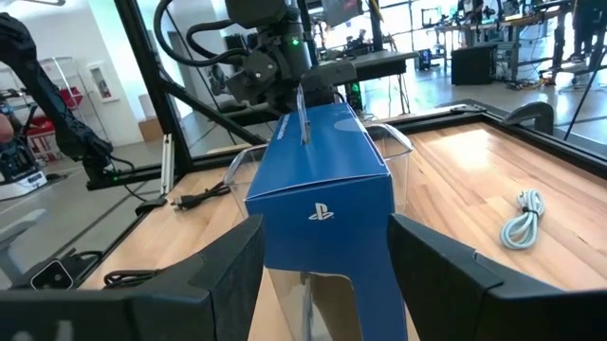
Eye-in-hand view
Where does the blue box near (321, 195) sit laterally compared with the fingertips, in cm?
left: 0.3 cm
Would the hand remain short of the blue box following a 1 cm forward move along its axis?
(A) No
(B) Yes
B
In the picture from the camera on the wrist, what's the up/down difference between the blue box and the gripper's direction line, in cm?
up: 0.1 cm
